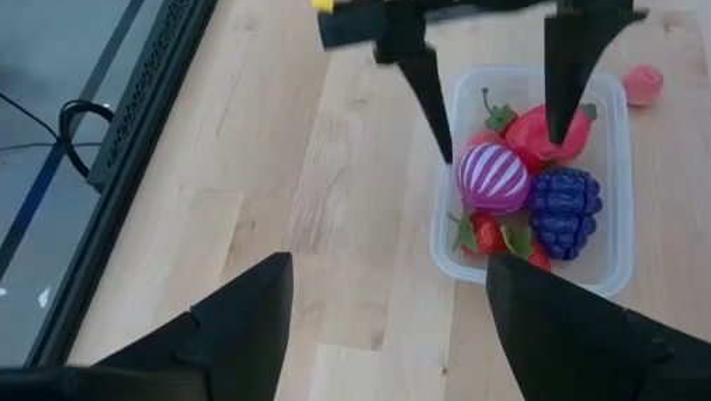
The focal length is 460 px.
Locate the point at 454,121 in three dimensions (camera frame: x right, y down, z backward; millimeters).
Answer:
(75, -59, -344)

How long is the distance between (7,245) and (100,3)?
1.174m

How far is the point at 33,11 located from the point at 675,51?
257.3 cm

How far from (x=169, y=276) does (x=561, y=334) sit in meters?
0.367

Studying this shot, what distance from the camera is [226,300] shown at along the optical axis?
3.08 inches

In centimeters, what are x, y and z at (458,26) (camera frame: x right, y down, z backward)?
(10.2, -17.2, -44.7)

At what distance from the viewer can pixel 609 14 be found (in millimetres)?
214

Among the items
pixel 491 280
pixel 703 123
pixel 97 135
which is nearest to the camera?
pixel 491 280

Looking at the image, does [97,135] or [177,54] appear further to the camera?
[97,135]

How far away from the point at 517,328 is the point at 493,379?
9.56 inches

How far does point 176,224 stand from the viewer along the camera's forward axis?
0.406m

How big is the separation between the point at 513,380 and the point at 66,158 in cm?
176.7

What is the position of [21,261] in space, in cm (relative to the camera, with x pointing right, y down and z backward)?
(-109.0, 19.7, -146.2)

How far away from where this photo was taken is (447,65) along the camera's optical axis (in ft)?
1.407

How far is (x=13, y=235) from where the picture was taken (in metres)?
1.512

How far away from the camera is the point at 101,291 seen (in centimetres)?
39.0

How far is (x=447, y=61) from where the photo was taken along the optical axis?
0.430m

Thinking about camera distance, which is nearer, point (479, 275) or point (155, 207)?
point (479, 275)

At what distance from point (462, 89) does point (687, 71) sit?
0.198 m

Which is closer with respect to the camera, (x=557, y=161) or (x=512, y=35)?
(x=557, y=161)

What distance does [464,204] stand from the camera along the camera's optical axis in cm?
33.3

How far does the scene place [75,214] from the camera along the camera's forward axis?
1.500 metres

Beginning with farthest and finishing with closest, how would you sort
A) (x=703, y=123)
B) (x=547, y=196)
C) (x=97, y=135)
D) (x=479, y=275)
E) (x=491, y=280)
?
(x=97, y=135) → (x=703, y=123) → (x=547, y=196) → (x=479, y=275) → (x=491, y=280)
